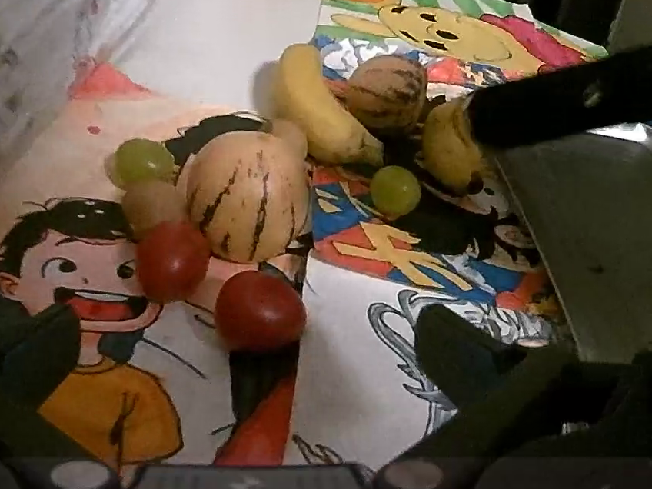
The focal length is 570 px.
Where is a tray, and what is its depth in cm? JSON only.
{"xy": [645, 255], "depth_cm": 27.6}
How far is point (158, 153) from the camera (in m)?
0.261
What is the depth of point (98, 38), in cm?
28.1
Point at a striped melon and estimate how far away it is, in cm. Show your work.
Pixel: (247, 189)
Edge pixels: (235, 132), (262, 260)
Span in the image = √((262 − 235)² + (260 − 132)²) = 131 px
Actual span ≈ 5.2 cm
Distance = focal length × actual span / span in the image = 570 × 5.2 / 131 = 22.6 cm
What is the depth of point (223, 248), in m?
0.224
